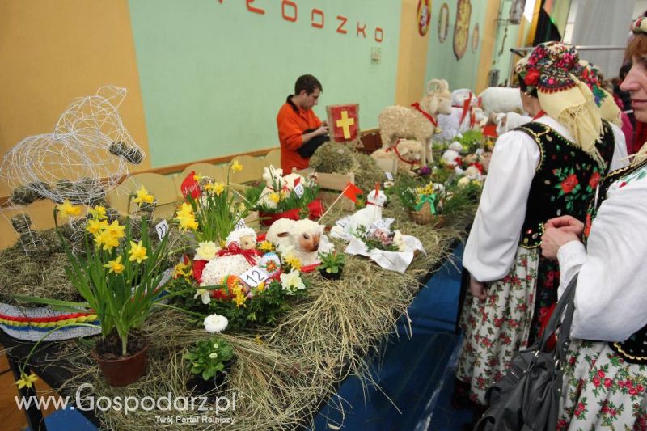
(1) Could you tell me how far apart the woman in folk costume at (522, 210) and the terracotta flower pot at (123, 368) really are? I need it in m. Number only.
Solution: 1.42
(2) If you measured from the camera, would the terracotta flower pot at (123, 368) or the sheep figurine at (416, 118) be closer?
Solution: terracotta flower pot
(3) What is the real-world size of the terracotta flower pot at (123, 368) at its longest? I need it in m. Number only.
Solution: 0.12
(4) need distance the sheep figurine at (416, 118) to the black handbag at (534, 379)
I need it in m. Number only.
Solution: 2.23
